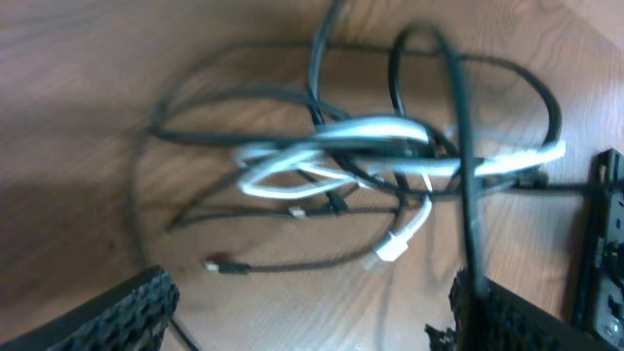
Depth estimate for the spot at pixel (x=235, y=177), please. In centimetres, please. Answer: 28.9 cm
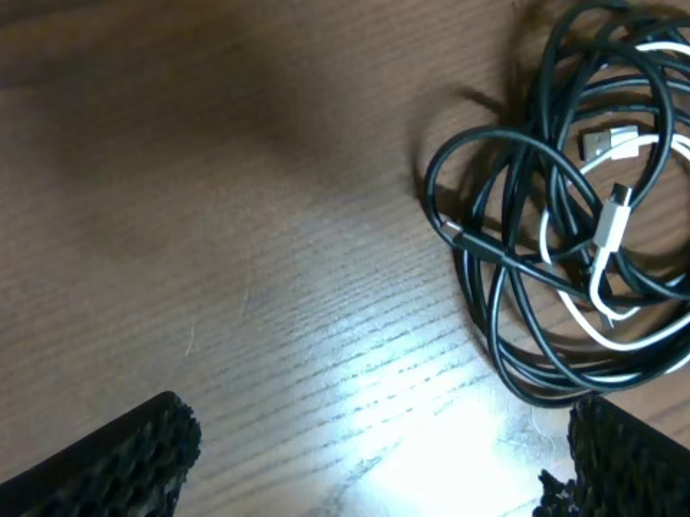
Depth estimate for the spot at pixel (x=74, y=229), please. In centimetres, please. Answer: 17.2 cm
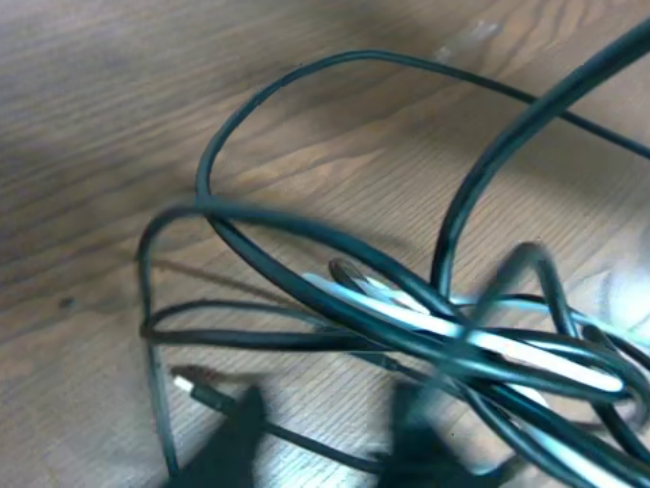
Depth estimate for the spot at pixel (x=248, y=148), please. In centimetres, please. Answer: 27.9 cm
